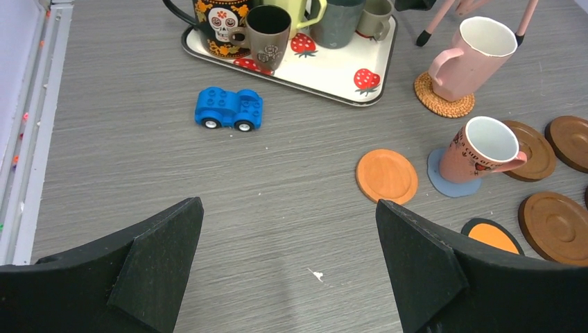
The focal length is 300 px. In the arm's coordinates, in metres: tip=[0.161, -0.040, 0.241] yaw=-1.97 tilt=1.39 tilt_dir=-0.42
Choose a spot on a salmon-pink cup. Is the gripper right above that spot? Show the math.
Salmon-pink cup: at (478, 155)
Where the gripper would land: (271, 280)
Offset right in the picture ≈ 0.244 m
Offset up in the picture ≈ 0.130 m
Picture right, in the arm's axes = (cos(yaw), sin(yaw)) = (cos(-1.97), sin(-1.97)) = (-0.389, -0.921)
Picture up, in the arm's axes = (-sin(yaw), cos(yaw)) = (0.921, -0.389)
Move = offset right × picture right + offset up × picture up = 0.244 × (-0.389, -0.921) + 0.130 × (0.921, -0.389) = (0.025, -0.275) m
Target = tip + move = (0.161, -0.040) + (0.025, -0.275) = (0.186, -0.315) m
Length of the move = √(0.025² + (-0.275)²) = 0.276 m
Lined up (within 0.02 m)? 0.276 ≥ 0.02, so no
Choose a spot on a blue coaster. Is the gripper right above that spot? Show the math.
Blue coaster: at (454, 190)
Where the gripper would land: (271, 280)
Offset right in the picture ≈ 0.262 m
Offset up in the picture ≈ 0.123 m
Picture right, in the arm's axes = (cos(yaw), sin(yaw)) = (cos(-1.97), sin(-1.97)) = (-0.389, -0.921)
Picture up, in the arm's axes = (-sin(yaw), cos(yaw)) = (0.921, -0.389)
Move = offset right × picture right + offset up × picture up = 0.262 × (-0.389, -0.921) + 0.123 × (0.921, -0.389) = (0.011, -0.289) m
Target = tip + move = (0.161, -0.040) + (0.011, -0.289) = (0.172, -0.329) m
Length of the move = √(0.011² + (-0.289)²) = 0.289 m
Lined up (within 0.02 m)? 0.289 ≥ 0.02, so no
